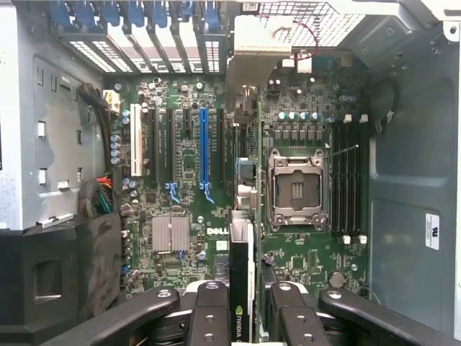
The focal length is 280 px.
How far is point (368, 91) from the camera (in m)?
0.347
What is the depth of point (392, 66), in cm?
29.0
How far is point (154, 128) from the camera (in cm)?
34.4
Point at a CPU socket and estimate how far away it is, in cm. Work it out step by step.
Location: (295, 187)
Endpoints: (297, 156), (297, 224)
Size in the image = 224 - 156 = 68 px
Real size ≈ 8.4 cm
Distance from the camera = focal length × real size / size in the image = 280 × 8.4 / 68 = 34.6 cm
